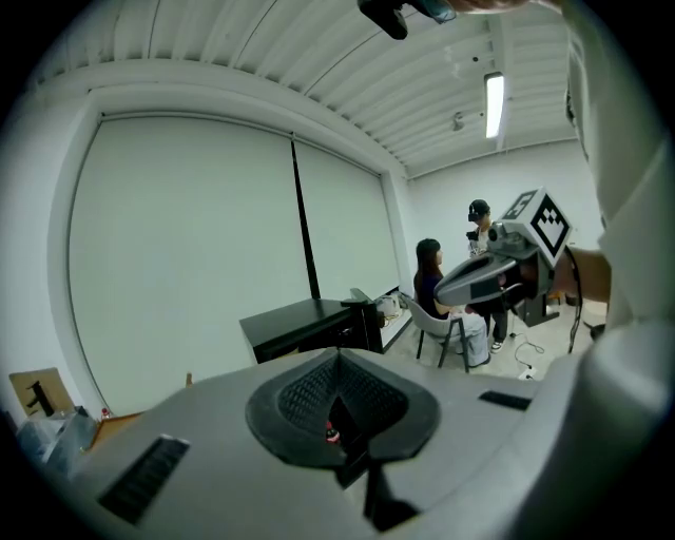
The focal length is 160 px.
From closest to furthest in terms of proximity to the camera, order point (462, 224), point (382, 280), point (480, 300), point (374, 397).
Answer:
1. point (374, 397)
2. point (480, 300)
3. point (382, 280)
4. point (462, 224)

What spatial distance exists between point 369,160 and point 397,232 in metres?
1.250

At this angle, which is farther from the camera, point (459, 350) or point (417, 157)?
point (417, 157)

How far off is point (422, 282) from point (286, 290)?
45.12 inches

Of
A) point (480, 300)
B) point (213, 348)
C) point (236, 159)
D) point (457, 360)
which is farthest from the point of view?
point (457, 360)

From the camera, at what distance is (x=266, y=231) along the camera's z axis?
3.856 feet

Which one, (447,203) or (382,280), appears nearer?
(382,280)

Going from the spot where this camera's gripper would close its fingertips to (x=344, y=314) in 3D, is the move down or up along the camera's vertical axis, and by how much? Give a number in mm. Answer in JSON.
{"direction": "down", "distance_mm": 101}

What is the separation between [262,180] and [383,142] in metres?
2.134

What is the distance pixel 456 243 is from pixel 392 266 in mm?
1448

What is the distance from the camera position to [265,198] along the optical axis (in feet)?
3.870

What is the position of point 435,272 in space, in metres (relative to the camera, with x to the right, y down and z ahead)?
(0.825, 0.022, 1.219)

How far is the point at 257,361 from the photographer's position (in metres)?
0.341

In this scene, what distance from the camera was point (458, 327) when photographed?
1082 millimetres

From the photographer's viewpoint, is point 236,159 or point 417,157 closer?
point 236,159

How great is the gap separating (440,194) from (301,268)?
10.305ft

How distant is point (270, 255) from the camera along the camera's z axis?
1.190 metres

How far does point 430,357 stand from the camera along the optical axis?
59.99 inches

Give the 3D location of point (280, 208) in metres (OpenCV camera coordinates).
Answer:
(-0.488, -0.530, 1.272)

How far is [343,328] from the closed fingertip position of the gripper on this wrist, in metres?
0.504

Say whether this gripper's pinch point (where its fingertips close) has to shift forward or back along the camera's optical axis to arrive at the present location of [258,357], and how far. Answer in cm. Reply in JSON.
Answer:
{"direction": "forward", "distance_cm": 23.4}

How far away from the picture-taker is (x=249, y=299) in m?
1.041

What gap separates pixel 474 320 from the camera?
113.0 cm

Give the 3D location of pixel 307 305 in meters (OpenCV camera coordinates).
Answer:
(-0.135, 0.162, 0.709)

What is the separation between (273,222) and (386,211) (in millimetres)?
2086

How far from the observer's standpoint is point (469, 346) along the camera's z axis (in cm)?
119.4

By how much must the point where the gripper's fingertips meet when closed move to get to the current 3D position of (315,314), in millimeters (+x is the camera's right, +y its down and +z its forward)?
(-81, 102, 425)
